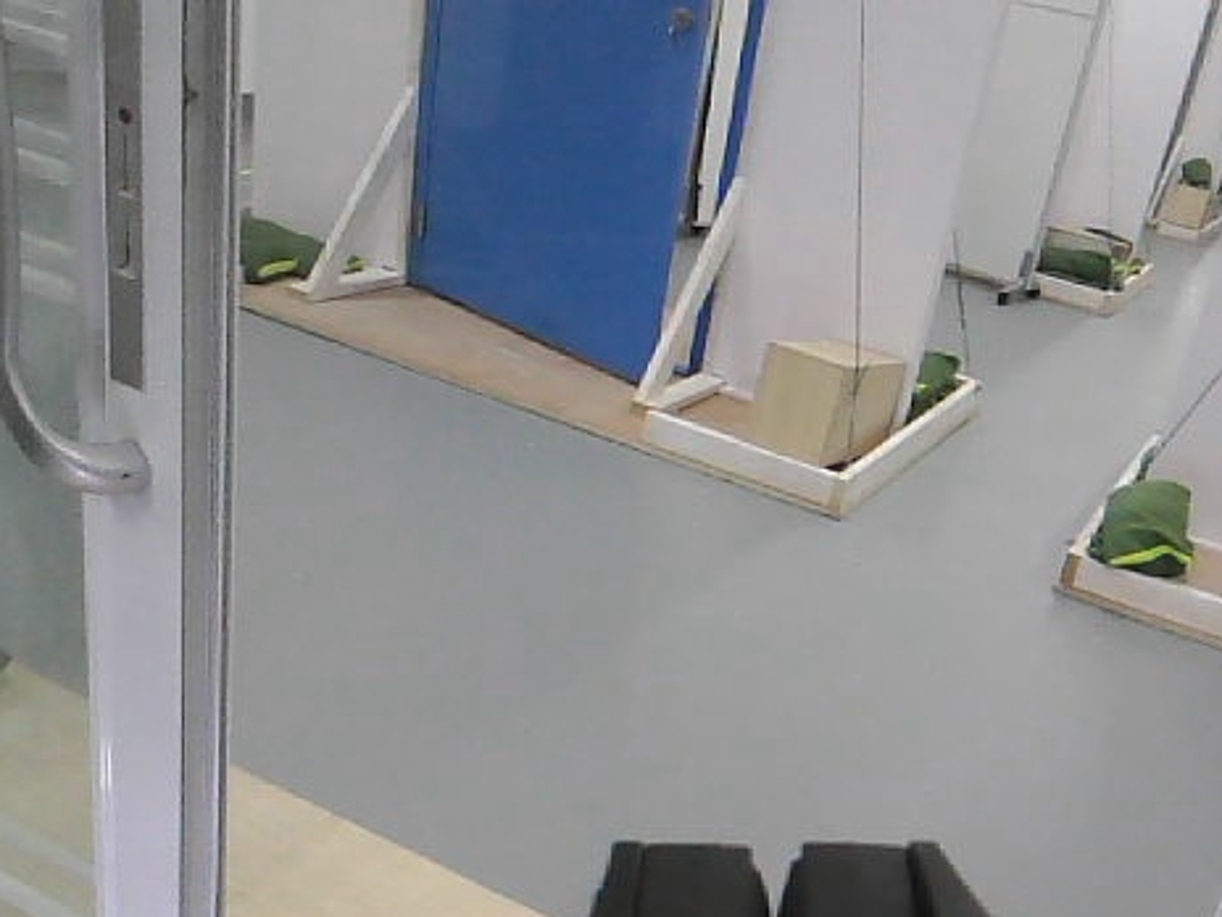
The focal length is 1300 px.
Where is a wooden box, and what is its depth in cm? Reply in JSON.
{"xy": [830, 401], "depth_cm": 295.9}
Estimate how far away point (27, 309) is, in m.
0.734
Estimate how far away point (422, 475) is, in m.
2.754
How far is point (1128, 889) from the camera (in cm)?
192.5
